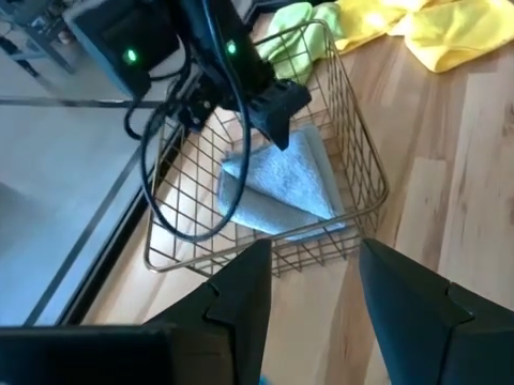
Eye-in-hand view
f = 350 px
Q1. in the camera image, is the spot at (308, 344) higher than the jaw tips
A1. no

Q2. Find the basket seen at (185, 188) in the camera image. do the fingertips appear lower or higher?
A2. lower

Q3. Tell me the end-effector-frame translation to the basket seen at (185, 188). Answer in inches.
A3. left: 6.6, down: 4.5 and forward: 15.6

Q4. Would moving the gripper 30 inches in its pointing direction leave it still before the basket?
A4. no

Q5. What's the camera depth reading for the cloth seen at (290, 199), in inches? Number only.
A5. 15.1

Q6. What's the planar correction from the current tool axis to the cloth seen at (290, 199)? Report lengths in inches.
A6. left: 0.4 and down: 3.1

